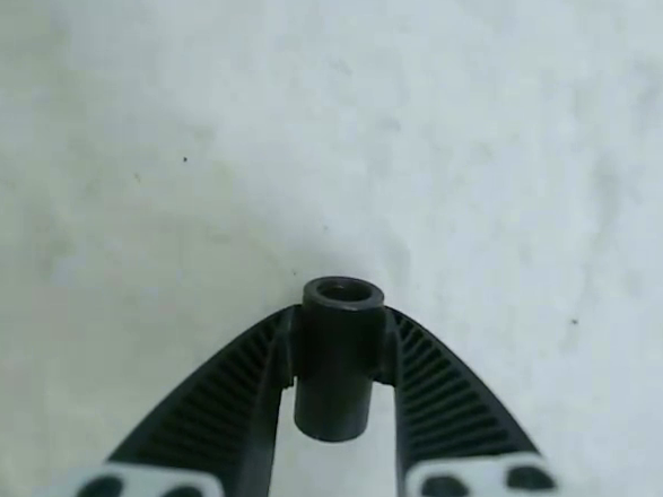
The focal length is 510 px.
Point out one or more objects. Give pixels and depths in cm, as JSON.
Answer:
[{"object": "dark cylindrical sleeve", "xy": [339, 369], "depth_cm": 11.7}]

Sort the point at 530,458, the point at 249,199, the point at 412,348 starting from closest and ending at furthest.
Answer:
the point at 530,458, the point at 412,348, the point at 249,199

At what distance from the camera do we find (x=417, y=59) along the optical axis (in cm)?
11.9

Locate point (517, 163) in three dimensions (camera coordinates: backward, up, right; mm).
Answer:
(-123, 21, 45)

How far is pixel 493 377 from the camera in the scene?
0.450ft

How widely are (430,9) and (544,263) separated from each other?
68 mm

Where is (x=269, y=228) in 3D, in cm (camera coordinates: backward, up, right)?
(-13.2, 0.5, -1.6)

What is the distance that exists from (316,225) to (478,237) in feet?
0.14

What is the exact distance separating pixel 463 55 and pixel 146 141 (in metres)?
0.08

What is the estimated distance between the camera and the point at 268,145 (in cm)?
12.7

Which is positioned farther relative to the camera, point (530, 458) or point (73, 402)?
point (73, 402)

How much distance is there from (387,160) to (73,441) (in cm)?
12.1

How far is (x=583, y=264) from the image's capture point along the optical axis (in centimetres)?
12.8

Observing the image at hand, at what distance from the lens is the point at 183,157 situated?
0.13 metres

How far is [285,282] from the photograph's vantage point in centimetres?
13.5

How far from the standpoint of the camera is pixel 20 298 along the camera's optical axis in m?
0.14

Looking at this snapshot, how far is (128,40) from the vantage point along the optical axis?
0.406ft

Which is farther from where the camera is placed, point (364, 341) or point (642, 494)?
point (642, 494)
